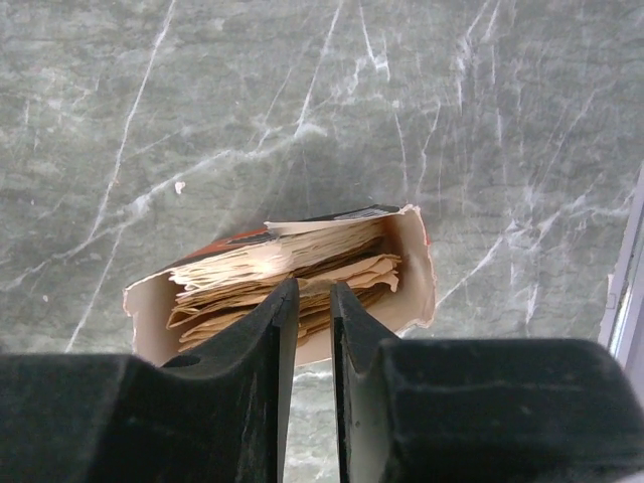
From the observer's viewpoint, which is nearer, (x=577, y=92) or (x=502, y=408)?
(x=502, y=408)

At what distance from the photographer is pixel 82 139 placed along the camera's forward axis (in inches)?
11.59

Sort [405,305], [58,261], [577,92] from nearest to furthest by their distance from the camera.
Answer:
[405,305], [577,92], [58,261]

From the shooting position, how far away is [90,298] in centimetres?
30.9

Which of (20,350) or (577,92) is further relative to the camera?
(20,350)

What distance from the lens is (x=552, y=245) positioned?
0.300 metres

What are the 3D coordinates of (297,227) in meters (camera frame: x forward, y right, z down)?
(0.184, -0.015, -0.005)

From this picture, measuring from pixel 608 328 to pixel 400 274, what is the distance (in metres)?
0.218

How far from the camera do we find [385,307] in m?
0.200

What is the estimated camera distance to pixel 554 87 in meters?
0.286

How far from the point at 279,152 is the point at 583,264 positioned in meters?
0.247

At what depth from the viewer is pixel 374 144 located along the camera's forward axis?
0.292 metres

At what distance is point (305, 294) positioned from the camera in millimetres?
196

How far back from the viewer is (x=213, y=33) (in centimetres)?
28.4

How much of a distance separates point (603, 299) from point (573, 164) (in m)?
0.108

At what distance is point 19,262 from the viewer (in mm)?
306

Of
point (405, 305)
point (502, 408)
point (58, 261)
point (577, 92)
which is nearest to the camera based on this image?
point (502, 408)

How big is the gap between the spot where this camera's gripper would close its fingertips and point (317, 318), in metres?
0.059

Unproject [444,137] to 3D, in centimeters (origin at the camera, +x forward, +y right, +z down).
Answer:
(29.1, 8.4, -7.5)

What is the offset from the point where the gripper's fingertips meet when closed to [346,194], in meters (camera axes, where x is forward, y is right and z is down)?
(0.147, 0.016, -0.050)

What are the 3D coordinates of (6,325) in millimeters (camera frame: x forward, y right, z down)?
(313, -258, 69)

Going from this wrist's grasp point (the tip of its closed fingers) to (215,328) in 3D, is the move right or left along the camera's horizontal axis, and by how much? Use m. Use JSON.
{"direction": "left", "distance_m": 0.053}

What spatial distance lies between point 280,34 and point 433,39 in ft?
0.361

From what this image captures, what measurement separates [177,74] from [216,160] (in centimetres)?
6.8

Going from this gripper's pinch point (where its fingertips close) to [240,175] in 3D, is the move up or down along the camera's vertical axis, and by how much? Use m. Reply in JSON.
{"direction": "up", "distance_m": 0.064}

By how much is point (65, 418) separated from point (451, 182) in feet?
0.959
